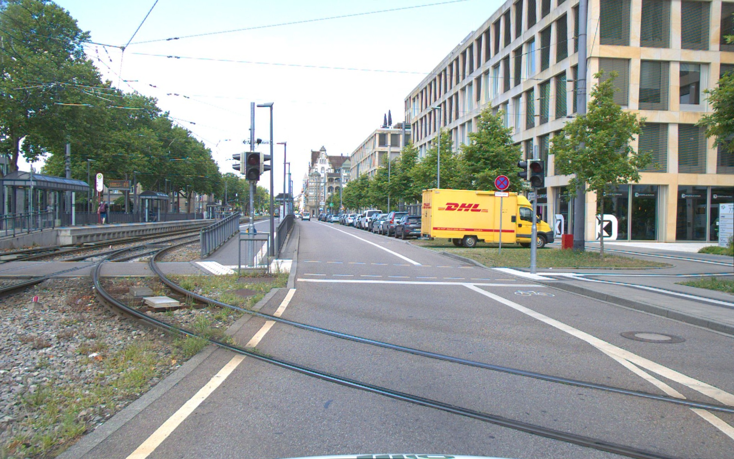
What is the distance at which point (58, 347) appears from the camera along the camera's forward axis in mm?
7225

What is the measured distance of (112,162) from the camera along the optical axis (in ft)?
242

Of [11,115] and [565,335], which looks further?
[11,115]

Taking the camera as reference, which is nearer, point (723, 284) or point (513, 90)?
point (723, 284)

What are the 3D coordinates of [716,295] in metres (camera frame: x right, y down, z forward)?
(6.04, 1.16, 10.85)

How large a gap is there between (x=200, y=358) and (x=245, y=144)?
11.6 metres

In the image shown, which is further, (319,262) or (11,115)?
(11,115)

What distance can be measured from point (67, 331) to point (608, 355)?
6.68 meters

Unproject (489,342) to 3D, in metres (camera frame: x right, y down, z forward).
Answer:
(1.31, 1.25, 6.98)

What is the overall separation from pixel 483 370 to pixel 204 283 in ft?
27.7

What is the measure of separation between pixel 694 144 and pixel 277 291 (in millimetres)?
36701

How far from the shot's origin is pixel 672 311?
9.37 meters

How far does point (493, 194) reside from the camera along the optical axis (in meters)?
31.2

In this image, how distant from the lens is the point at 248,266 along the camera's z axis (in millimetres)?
15000

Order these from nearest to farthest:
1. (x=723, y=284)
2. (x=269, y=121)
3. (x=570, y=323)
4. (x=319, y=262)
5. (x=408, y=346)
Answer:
1. (x=408, y=346)
2. (x=570, y=323)
3. (x=723, y=284)
4. (x=319, y=262)
5. (x=269, y=121)

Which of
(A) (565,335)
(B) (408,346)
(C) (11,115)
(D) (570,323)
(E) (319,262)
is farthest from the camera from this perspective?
(C) (11,115)

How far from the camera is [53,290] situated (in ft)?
40.5

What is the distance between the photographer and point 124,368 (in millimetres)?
5758

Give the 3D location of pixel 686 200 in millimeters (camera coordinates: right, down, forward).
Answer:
(23181, -1786, 45650)

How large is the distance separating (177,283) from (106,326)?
5135 mm

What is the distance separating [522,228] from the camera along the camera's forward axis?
31.5 metres

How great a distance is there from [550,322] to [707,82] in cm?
965

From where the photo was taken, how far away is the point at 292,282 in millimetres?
11974
